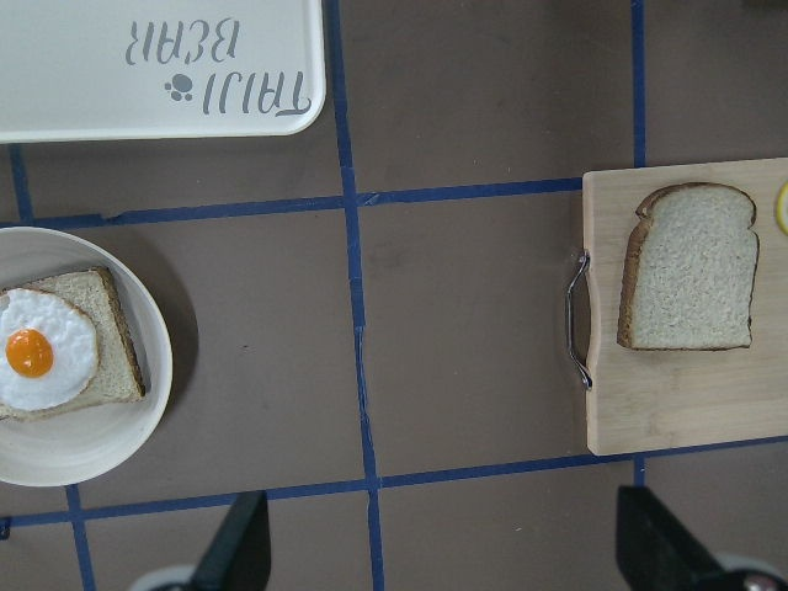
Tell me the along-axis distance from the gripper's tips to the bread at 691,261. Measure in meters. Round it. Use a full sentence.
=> Along the gripper's pointing direction, the bread at 691,261 lies ahead of the fingertips by 0.30 m.
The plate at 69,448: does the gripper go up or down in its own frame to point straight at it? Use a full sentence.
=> For pointing at the plate at 69,448, the required vertical shift in the gripper's own frame is down.
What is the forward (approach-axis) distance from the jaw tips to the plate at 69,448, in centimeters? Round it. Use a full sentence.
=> Depth-wise, along the approach, the plate at 69,448 lies in front of the fingers by 28 cm.
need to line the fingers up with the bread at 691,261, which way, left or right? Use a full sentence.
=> In this image, the bread at 691,261 sits on the gripper's right.
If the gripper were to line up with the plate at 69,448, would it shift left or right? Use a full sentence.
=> With the gripper as reference, the plate at 69,448 sits to the left.
